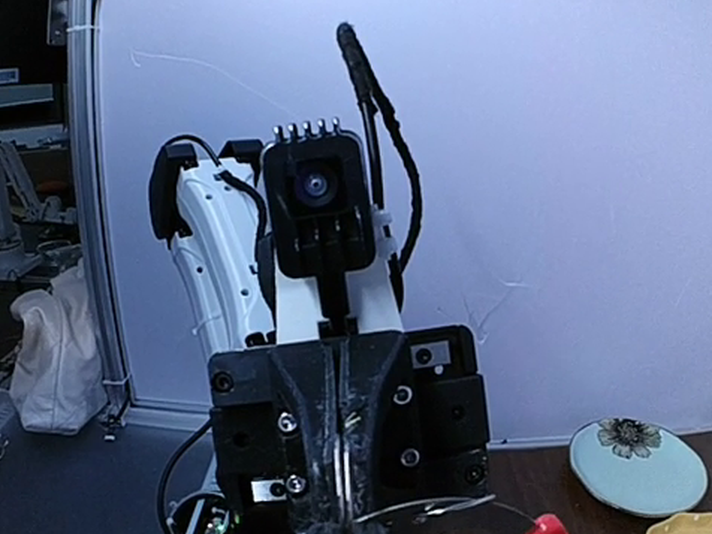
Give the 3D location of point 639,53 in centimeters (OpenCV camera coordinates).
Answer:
(35.8, -26.8, 53.3)

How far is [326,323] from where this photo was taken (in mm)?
195

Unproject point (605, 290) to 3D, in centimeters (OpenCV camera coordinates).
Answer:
(34.0, 3.2, 63.7)

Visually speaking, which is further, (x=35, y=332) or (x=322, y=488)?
(x=35, y=332)

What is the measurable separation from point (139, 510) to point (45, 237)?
0.867 meters

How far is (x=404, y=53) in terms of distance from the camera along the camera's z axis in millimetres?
541

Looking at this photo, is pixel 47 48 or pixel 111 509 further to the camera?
pixel 47 48

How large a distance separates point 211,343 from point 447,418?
0.306 m

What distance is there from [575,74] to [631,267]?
26.9 cm

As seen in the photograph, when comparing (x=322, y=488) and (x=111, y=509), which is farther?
(x=111, y=509)

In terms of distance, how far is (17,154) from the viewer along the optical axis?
39.42 inches

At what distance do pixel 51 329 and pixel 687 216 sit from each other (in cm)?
87.5

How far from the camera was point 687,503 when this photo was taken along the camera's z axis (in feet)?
1.570

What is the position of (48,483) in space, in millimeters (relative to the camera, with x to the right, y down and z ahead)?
(-373, 265, 501)

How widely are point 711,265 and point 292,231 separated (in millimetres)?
706

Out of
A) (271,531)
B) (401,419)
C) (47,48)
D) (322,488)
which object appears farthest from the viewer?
(47,48)

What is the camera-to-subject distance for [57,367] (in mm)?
570

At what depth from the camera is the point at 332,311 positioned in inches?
7.63

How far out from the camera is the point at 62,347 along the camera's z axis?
581mm

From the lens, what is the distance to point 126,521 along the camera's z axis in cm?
47.2

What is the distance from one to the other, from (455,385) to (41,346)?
0.603 metres

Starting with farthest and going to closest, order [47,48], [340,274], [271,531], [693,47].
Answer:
[47,48]
[693,47]
[271,531]
[340,274]

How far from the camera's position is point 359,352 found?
0.507 feet
